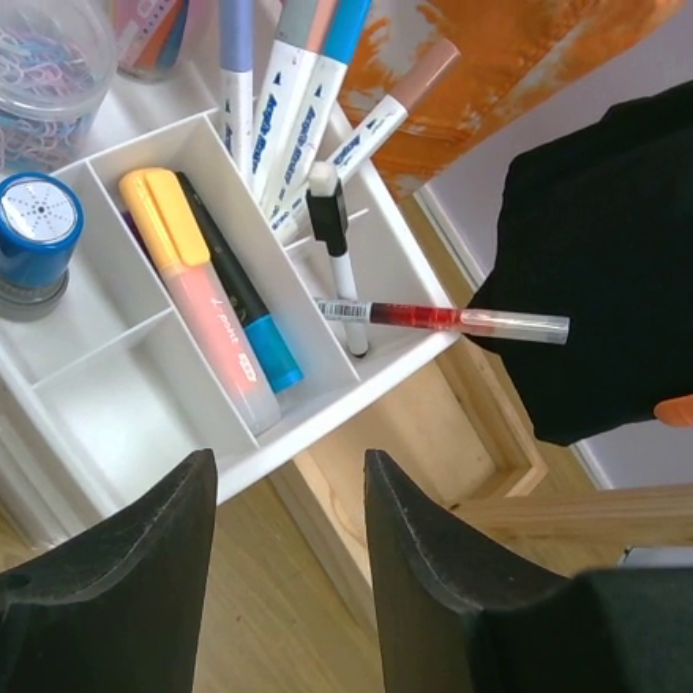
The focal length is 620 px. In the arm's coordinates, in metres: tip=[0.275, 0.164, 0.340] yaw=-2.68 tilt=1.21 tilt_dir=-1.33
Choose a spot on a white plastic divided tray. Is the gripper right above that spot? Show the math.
White plastic divided tray: pixel (76, 406)
Going straight down, the gripper lands at: (61, 528)
Gap right in the image ≈ -0.031 m (measured parallel to the ground, though from here the point appears right of the landing spot)
Gap up in the image ≈ 0.036 m
Image right, in the arm's axes = (cos(yaw), sin(yaw)) = (cos(-2.68), sin(-2.68)) = (-0.895, -0.445)
Image up, in the arm's axes = (-sin(yaw), cos(yaw)) = (0.445, -0.895)
Move = gap right × image right + gap up × image up = -0.031 × (-0.895, -0.445) + 0.036 × (0.445, -0.895) = (0.044, -0.018) m
New position = tip + move = (0.275, 0.164) + (0.044, -0.018) = (0.319, 0.146) m
Distance to move = √(0.044² + (-0.018)²) = 0.048 m
Lined up (within 0.02 m)? 0.048 ≥ 0.02, so no
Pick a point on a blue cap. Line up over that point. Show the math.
Blue cap: pixel (283, 371)
Going straight down, the gripper lands at: (61, 528)
Gap right in the image ≈ 0.050 m
Gap up in the image ≈ 0.057 m
Image right, in the arm's axes = (cos(yaw), sin(yaw)) = (cos(-2.68), sin(-2.68)) = (-0.895, -0.445)
Image up, in the arm's axes = (-sin(yaw), cos(yaw)) = (0.445, -0.895)
Move = gap right × image right + gap up × image up = 0.050 × (-0.895, -0.445) + 0.057 × (0.445, -0.895) = (-0.019, -0.073) m
New position = tip + move = (0.275, 0.164) + (-0.019, -0.073) = (0.256, 0.091) m
Distance to move = √((-0.019)² + (-0.073)²) = 0.075 m
Already lined up (within 0.02 m)? 0.075 ≥ 0.02, so no
